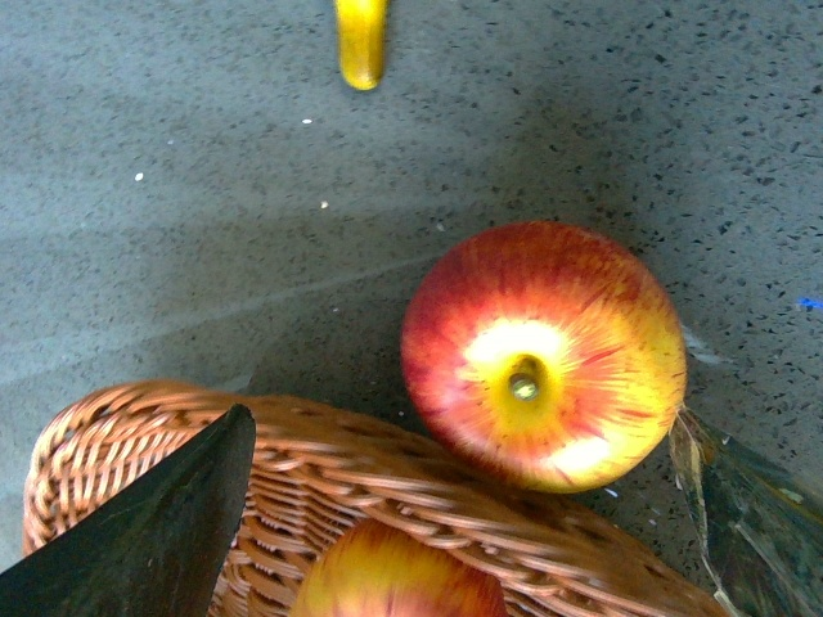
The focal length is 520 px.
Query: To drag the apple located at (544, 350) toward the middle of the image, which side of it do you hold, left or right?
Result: left
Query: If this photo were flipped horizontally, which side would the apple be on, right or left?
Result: left
